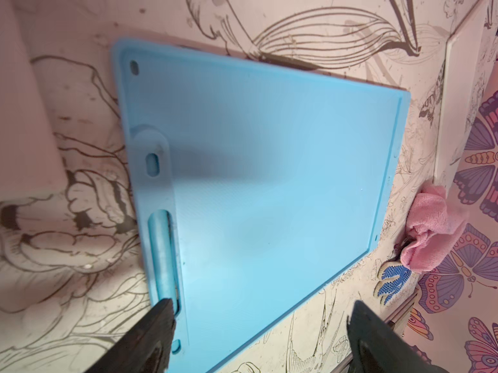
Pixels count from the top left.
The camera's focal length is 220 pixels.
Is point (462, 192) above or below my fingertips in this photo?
above
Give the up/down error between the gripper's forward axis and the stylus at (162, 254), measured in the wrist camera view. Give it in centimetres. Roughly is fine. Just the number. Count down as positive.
-1
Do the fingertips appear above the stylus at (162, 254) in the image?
no
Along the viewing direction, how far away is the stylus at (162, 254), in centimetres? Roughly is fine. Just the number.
11
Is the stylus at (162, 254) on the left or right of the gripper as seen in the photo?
left
